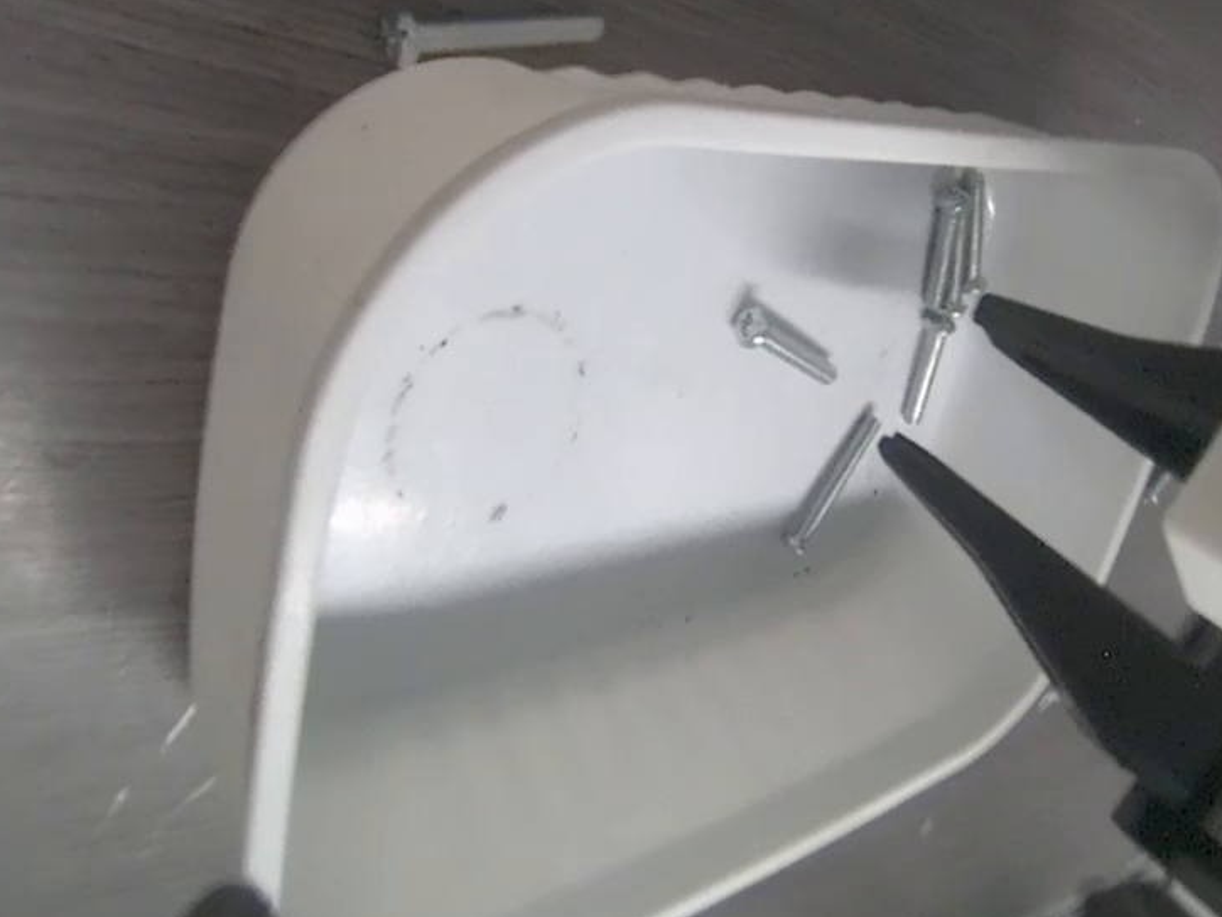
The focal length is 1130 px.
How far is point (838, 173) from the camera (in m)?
0.273
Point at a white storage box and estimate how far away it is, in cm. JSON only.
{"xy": [547, 699], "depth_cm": 27.0}
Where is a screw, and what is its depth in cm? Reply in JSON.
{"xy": [839, 466], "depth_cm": 32.0}
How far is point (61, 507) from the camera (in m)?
0.186
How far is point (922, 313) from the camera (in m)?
0.316
